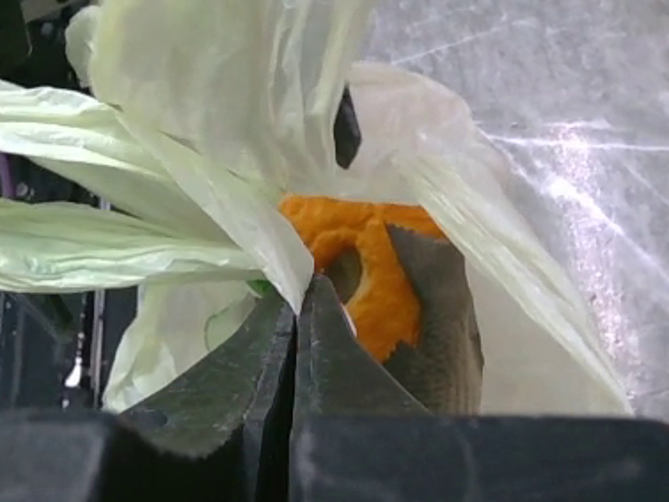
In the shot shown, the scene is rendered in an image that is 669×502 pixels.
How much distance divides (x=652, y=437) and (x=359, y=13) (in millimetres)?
116

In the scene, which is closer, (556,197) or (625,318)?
(625,318)

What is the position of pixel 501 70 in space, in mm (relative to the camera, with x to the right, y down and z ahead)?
(101, -109, 416)

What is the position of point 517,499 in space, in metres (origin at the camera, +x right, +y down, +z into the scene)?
(0.008, 0.011, 0.032)

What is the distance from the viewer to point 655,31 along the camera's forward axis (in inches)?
15.54

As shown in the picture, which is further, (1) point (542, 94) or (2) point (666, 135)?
(1) point (542, 94)

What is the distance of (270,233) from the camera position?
0.13 meters

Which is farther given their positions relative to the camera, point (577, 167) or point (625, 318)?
point (577, 167)

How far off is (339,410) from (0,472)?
1.96 inches

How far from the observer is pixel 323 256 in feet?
1.20

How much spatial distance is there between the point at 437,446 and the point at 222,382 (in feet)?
0.19

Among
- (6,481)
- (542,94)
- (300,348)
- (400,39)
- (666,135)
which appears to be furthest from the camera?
(400,39)

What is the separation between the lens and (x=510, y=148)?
40.0cm

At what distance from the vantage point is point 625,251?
0.37 meters

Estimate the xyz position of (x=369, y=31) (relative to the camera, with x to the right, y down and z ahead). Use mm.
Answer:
(23, -145, 452)

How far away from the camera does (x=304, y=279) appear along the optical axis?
0.13 metres

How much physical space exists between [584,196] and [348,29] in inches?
11.01

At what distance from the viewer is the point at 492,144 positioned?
1.315ft

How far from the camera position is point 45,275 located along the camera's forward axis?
5.22 inches

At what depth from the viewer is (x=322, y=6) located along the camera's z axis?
0.13 metres

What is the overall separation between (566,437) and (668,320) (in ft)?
1.16

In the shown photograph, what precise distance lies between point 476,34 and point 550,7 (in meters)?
0.05

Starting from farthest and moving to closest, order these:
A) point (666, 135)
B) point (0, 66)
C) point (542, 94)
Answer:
point (542, 94) > point (666, 135) > point (0, 66)
